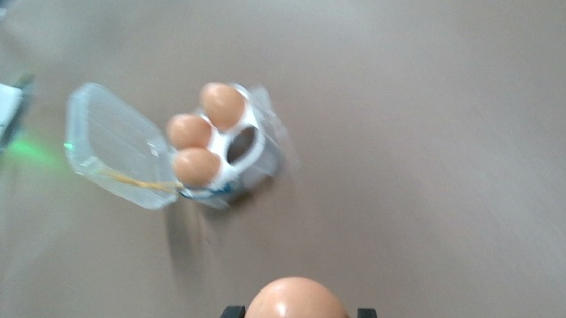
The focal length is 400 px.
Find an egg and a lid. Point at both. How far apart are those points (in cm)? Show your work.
Egg: pixel (222, 102), depth ≈ 36.9 cm
Lid: pixel (116, 148), depth ≈ 33.6 cm
Offset in the image plane ≈ 9.4 cm
Depth offset = 36.9 - 33.6 = 3.3 cm
Distance = √(offset in the image plane² + depth offset²) = √(9.4² + 3.3²) = 10.0 cm
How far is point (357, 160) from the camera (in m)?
0.333
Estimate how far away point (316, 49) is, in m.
0.414
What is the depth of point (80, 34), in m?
0.780
